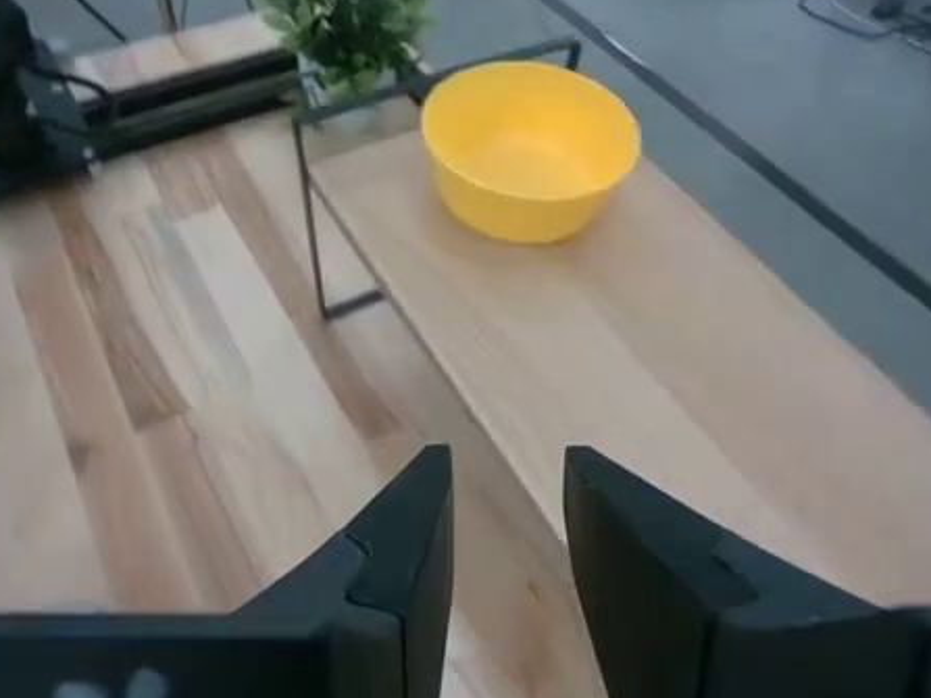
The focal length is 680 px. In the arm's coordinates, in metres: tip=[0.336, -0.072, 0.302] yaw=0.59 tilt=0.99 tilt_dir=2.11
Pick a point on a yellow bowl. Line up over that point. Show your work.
Yellow bowl: pixel (532, 132)
Spot straight below the gripper: below the image
Offset right in the image ≈ 0.054 m
Offset up in the image ≈ 0.302 m
Image right, in the arm's axes = (cos(yaw), sin(yaw)) = (cos(0.59), sin(0.59)) = (0.831, 0.556)
Image up, in the arm's axes = (-sin(yaw), cos(yaw)) = (-0.556, 0.831)
Move = offset right * image right + offset up * image up = 0.054 * (0.831, 0.556) + 0.302 * (-0.556, 0.831) = (-0.123, 0.281) m
Target = tip + move = (0.336, -0.072) + (-0.123, 0.281) = (0.213, 0.209) m
Length of the move = sqrt((-0.123)^2 + 0.281^2) = 0.307 m
Lined up to begin with (within 0.02 m)? 0.307 >= 0.02, so no
